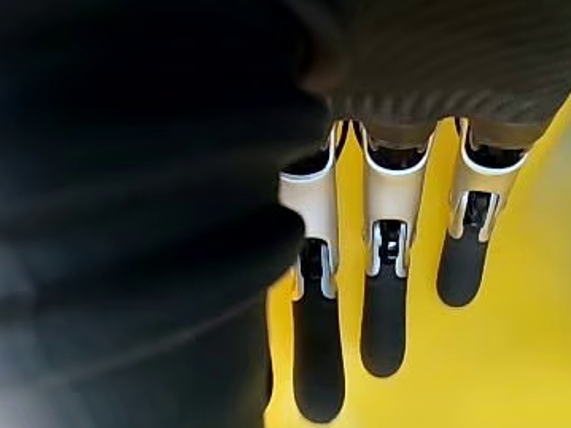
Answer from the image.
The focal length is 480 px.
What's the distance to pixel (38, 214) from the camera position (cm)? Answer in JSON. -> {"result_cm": 4.9}
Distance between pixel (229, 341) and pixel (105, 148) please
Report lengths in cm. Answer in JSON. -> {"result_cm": 2.8}
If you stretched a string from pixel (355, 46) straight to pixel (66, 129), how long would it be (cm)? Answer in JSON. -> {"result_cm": 3.7}
